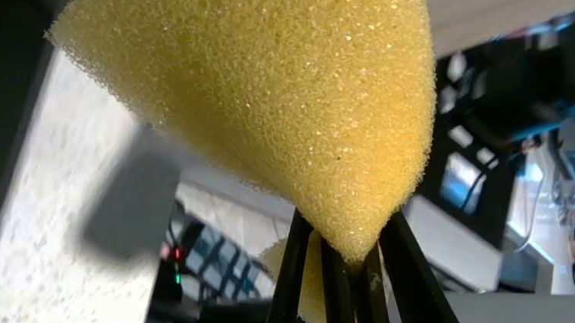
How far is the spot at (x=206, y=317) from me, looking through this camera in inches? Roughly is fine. 31
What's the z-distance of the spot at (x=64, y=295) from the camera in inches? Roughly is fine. 11
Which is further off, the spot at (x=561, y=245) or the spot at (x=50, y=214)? spot at (x=561, y=245)
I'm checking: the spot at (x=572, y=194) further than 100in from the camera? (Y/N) N
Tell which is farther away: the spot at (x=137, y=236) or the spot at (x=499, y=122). spot at (x=499, y=122)
